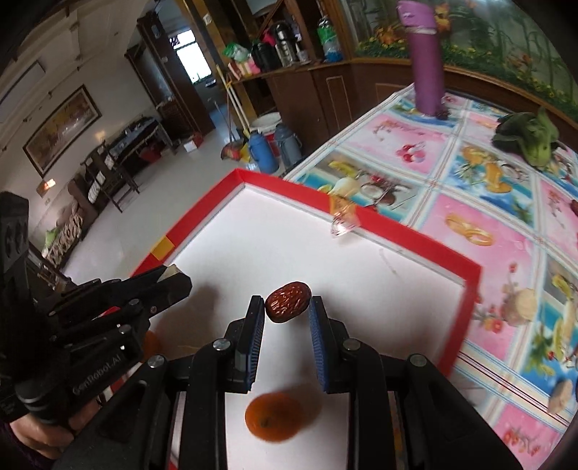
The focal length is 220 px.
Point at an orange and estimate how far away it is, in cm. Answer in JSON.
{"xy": [275, 416], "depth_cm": 9.1}
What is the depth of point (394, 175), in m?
0.219
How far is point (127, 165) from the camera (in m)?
2.901
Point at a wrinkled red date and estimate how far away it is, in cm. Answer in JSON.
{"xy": [288, 302], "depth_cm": 11.8}
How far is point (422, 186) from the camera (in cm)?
19.8
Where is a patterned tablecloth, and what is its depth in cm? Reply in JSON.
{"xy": [470, 181], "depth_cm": 18.0}
